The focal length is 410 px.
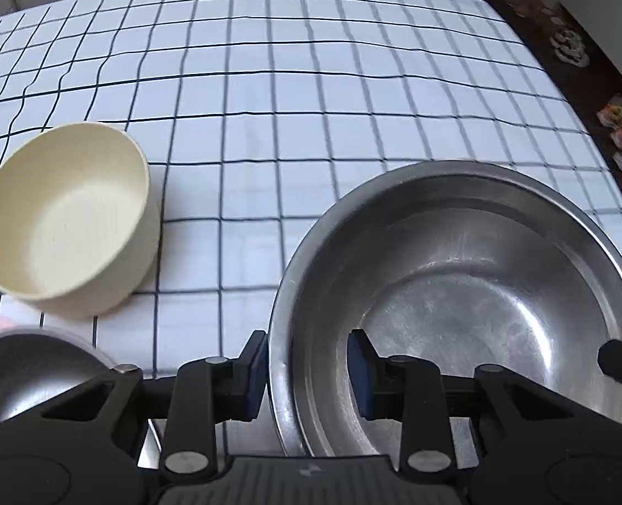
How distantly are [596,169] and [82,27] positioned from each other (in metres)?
0.54

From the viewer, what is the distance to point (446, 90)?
33.7 centimetres

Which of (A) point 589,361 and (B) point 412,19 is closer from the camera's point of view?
(A) point 589,361

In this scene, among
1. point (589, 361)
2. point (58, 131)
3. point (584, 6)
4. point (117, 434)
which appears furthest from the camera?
point (584, 6)

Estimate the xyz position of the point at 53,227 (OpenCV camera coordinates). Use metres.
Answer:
(-0.173, -0.016, 0.239)

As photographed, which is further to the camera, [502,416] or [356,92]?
[356,92]

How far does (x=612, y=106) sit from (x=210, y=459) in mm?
2144

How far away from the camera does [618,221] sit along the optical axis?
0.967ft

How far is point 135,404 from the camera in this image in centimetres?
8.1

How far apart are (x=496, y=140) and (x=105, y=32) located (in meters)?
0.39

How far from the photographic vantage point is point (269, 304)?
0.23 m

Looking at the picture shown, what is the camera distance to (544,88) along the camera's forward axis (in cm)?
36.5

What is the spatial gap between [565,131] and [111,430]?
1.386 ft

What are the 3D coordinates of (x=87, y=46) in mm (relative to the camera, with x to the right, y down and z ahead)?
(-219, -200, 324)

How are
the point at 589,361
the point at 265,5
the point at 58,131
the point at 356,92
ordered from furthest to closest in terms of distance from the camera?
1. the point at 265,5
2. the point at 356,92
3. the point at 58,131
4. the point at 589,361

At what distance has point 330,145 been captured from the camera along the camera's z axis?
0.29 m

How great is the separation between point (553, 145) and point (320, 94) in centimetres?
21.9

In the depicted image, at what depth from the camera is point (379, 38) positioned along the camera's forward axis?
0.36 meters

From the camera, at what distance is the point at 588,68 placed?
1.73m

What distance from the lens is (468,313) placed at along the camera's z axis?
0.19 metres

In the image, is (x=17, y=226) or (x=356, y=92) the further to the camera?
(x=356, y=92)

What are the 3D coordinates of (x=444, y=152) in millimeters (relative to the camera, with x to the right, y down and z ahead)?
(103, -77, 301)

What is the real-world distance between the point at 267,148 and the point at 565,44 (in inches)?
88.53
